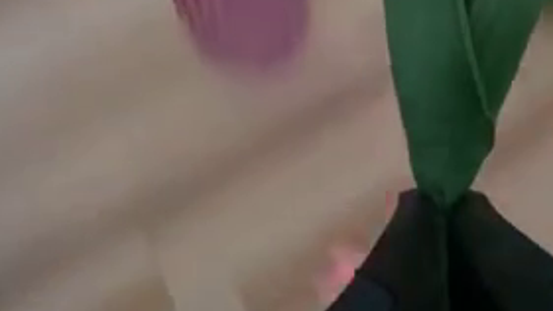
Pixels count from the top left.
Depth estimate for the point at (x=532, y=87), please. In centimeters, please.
31.8
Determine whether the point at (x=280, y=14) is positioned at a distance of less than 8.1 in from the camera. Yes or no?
no
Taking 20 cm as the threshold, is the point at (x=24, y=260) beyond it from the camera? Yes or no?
yes
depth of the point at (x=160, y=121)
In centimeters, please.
37.2
